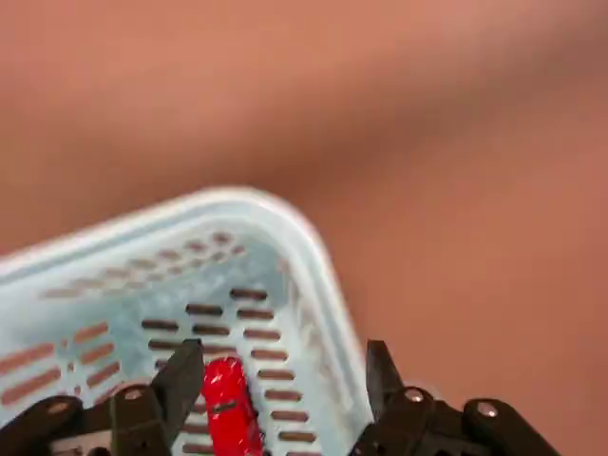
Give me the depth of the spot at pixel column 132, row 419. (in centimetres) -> Roughly 9.0 centimetres.
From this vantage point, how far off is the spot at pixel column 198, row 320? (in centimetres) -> Depth: 37.3 centimetres.
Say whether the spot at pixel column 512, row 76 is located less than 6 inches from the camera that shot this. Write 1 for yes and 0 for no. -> 0
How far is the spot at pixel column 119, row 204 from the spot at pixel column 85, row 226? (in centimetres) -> Best guess: 4.0 centimetres.
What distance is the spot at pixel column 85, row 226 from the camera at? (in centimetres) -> 37.2 centimetres, roughly.
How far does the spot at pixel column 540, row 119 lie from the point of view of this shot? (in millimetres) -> Close to 409 millimetres.
